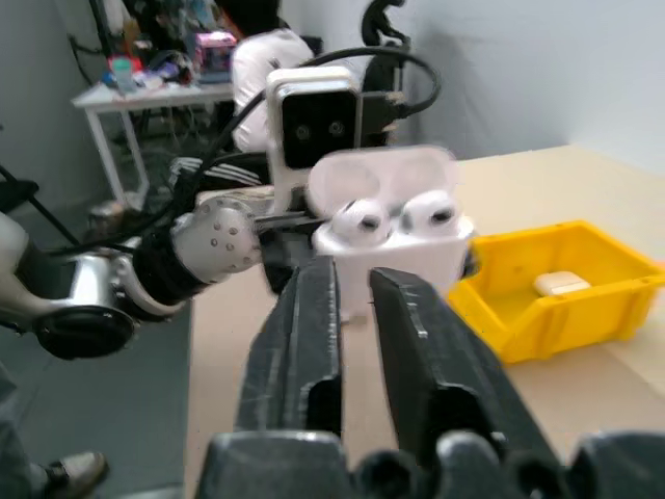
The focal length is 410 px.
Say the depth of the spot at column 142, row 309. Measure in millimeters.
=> ~316 mm
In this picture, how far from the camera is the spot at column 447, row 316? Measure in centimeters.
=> ~7 cm
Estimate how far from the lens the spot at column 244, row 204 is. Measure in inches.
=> ~11 in
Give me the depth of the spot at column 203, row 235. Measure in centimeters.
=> ~29 cm
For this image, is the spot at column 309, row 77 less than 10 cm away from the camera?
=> no
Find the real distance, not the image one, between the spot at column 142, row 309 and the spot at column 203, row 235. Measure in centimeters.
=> ~8 cm
